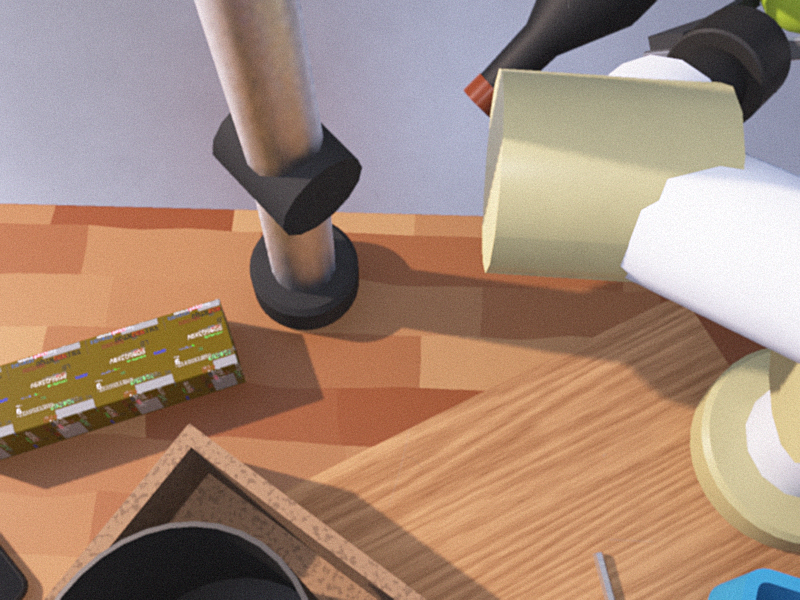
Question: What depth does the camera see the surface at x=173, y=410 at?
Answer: ~71.8 cm.

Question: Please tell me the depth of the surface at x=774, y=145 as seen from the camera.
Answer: ~150.3 cm.

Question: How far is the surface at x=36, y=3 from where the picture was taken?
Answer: ~157.1 cm.

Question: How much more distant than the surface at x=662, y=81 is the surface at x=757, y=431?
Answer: ~15.7 cm.

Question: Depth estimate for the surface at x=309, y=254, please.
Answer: ~66.1 cm.

